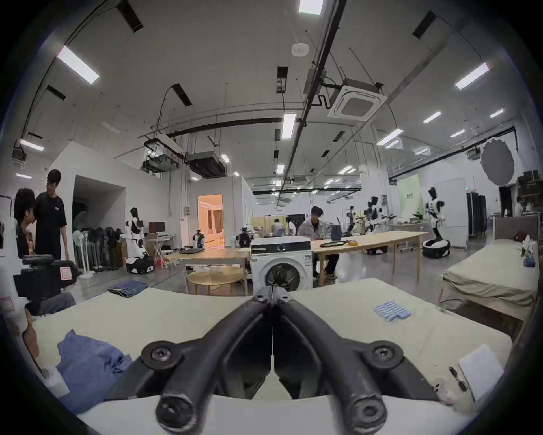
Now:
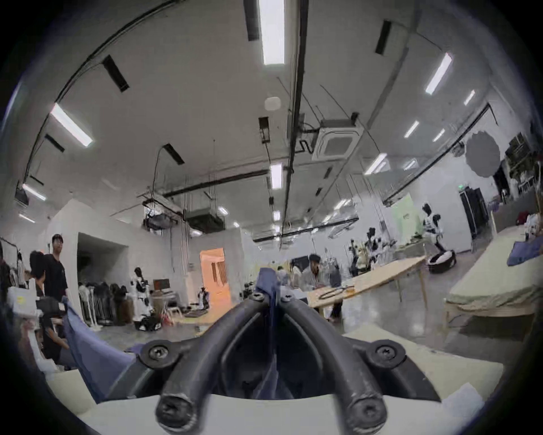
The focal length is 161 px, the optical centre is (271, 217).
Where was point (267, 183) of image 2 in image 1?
[275, 135]
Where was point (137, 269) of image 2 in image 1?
[133, 209]
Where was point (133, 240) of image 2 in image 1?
[131, 181]
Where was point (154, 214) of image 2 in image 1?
[155, 156]
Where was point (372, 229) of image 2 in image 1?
[375, 199]
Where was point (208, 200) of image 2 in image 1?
[212, 145]
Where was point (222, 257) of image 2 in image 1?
[220, 206]
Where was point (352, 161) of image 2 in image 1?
[365, 130]
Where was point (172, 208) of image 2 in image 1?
[174, 149]
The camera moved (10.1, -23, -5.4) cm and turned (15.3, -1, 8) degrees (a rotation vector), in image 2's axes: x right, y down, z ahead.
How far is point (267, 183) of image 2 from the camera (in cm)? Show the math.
Same point in image 1: (275, 135)
Lens distortion: too large to triangulate
Depth by eye ≈ 809.6 cm
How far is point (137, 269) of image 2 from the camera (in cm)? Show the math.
Same point in image 1: (133, 209)
Lens distortion: too large to triangulate
Depth by eye ≈ 291.4 cm
